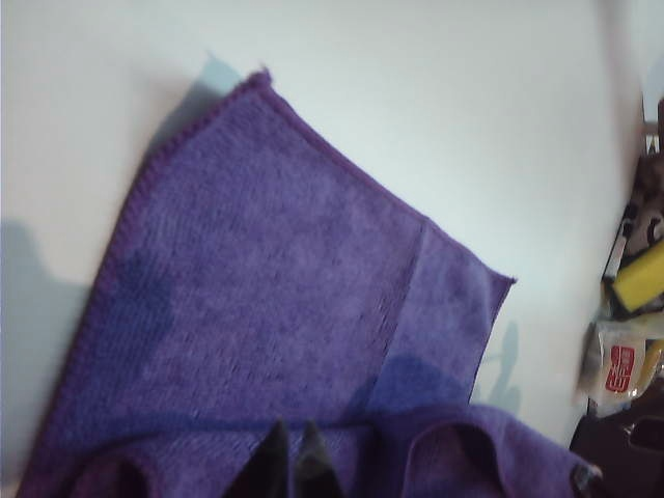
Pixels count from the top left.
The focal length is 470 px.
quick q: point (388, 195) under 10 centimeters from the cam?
No.

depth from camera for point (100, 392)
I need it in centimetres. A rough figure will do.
13

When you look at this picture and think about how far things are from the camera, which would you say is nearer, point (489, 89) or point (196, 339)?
point (196, 339)

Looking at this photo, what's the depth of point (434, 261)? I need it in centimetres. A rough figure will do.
28

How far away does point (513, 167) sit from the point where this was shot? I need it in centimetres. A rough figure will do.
34

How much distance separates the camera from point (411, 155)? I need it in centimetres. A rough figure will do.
24

